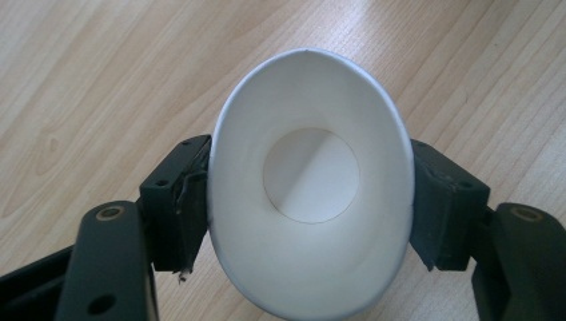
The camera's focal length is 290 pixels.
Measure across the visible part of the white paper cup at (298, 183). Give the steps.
Actual size: about 6.3 cm
Edges: (208, 183), (413, 183)
Apparent size = 413 - 208 = 205 px
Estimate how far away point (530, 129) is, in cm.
15.1
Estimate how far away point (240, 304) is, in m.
0.169
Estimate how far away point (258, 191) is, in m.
0.133
